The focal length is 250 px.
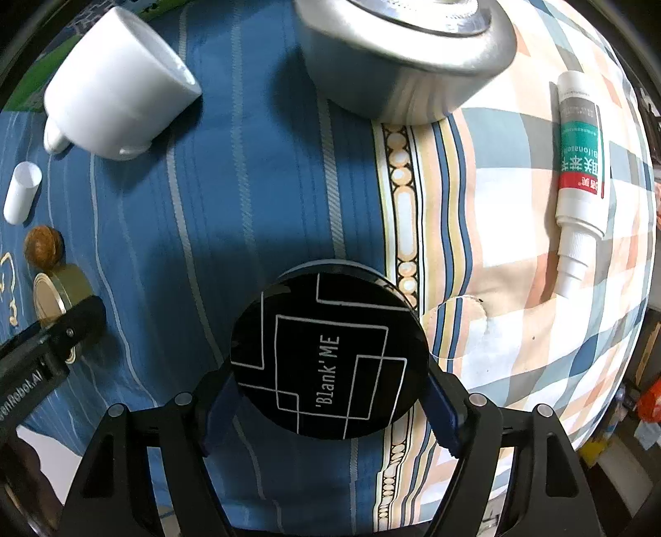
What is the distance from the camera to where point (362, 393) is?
8.6 cm

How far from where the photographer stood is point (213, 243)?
103mm

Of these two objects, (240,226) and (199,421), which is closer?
(199,421)

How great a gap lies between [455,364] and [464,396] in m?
0.052

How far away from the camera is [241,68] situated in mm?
81

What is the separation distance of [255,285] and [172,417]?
0.065 m

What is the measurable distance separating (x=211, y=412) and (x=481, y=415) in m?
0.086

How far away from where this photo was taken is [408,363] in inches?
3.19

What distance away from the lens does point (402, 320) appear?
7.7 cm

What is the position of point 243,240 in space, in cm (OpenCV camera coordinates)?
(-3.6, -1.7, 10.3)

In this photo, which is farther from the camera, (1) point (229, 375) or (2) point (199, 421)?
(1) point (229, 375)

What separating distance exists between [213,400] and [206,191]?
84 millimetres

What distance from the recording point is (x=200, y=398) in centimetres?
7.3

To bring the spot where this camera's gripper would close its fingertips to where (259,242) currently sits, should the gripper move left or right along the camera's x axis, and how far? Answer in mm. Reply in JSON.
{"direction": "left", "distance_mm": 30}

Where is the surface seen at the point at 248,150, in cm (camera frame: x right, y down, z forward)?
(-3.4, -5.4, 9.3)

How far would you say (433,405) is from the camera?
0.262ft

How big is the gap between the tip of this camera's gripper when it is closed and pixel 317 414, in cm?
4.2

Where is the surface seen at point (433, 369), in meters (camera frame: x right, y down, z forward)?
(0.041, 0.035, 0.090)

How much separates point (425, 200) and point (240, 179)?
0.077 meters

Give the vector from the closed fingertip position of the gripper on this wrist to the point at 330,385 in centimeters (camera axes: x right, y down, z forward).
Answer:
(-0.1, 0.1, -4.4)

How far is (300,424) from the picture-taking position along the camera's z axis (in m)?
0.093

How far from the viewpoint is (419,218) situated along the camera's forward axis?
9.9cm

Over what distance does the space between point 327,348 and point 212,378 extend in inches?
1.81
